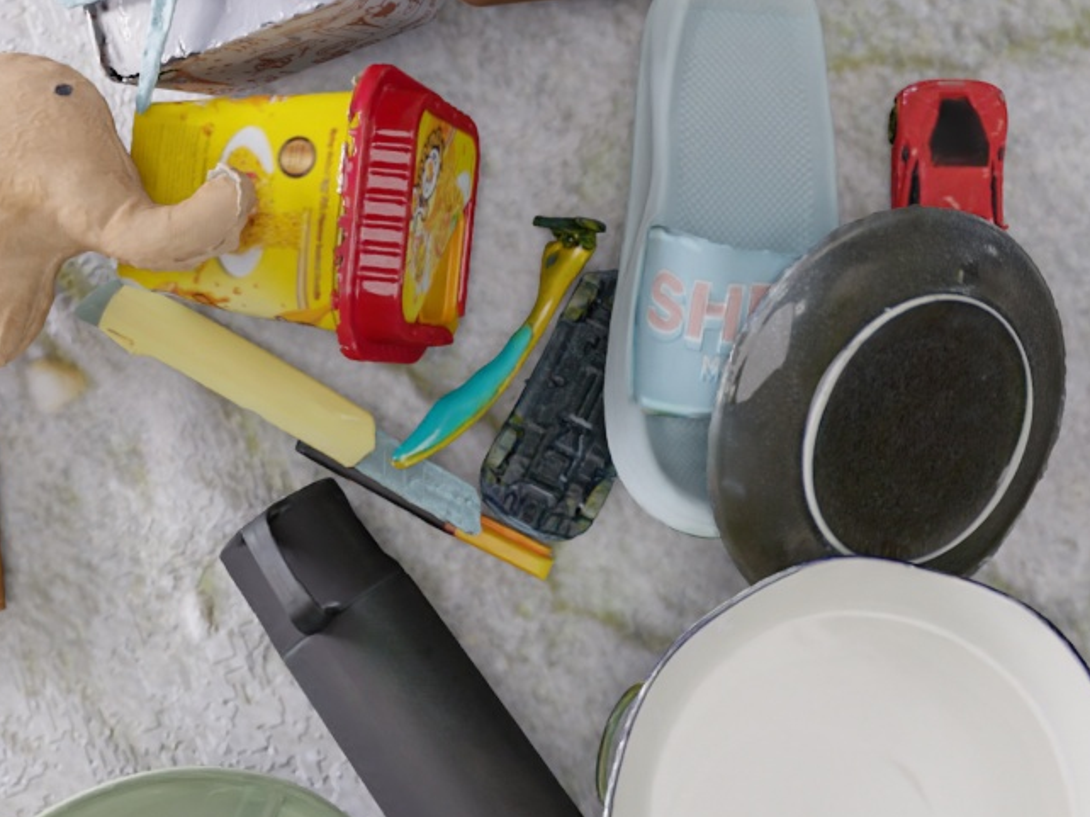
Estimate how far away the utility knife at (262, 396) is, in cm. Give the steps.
Edges: (87, 291), (479, 506)
Physical size parallel to the image plane ~ 19.2 cm
Apparent size = sqrt((479 - 87)**2 + (506 - 291)**2) = 447 px
Focal length ~ 1560 px
Depth = focal length * physical size / apparent size = 1560 * 19.2 / 447 = 67.0 cm
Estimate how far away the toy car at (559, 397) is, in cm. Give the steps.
Edges: (615, 271), (492, 517)
Physical size parallel to the image plane ~ 11.8 cm
Apparent size = sqrt((615 - 492)**2 + (517 - 271)**2) = 275 px
Depth = focal length * physical size / apparent size = 1560 * 11.8 / 275 = 66.9 cm
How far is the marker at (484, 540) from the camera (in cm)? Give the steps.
Edges: (295, 443), (553, 569)
Physical size parallel to the image plane ~ 12.5 cm
Apparent size = sqrt((553 - 295)**2 + (569 - 443)**2) = 287 px
Depth = focal length * physical size / apparent size = 1560 * 12.5 / 287 = 67.9 cm
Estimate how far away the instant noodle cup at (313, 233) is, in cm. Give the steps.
Edges: (121, 263), (471, 263)
Physical size parallel to the image plane ~ 14.4 cm
Apparent size = 471 - 121 = 350 px
Depth = focal length * physical size / apparent size = 1560 * 14.4 / 350 = 64.2 cm
